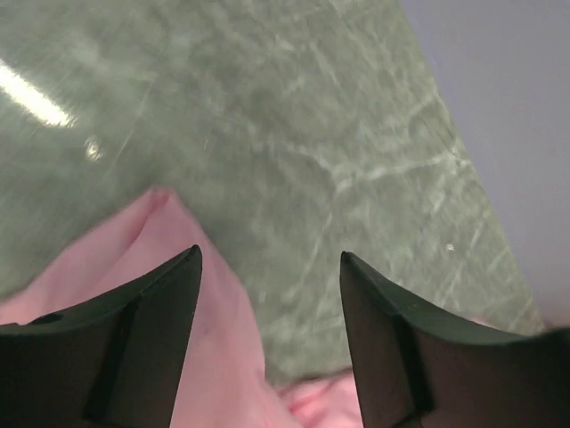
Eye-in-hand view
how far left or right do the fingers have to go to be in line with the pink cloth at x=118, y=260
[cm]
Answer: About 9.9 centimeters to the left.
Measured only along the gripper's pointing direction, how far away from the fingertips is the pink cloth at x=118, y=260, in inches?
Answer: About 1.4 inches, forward only.
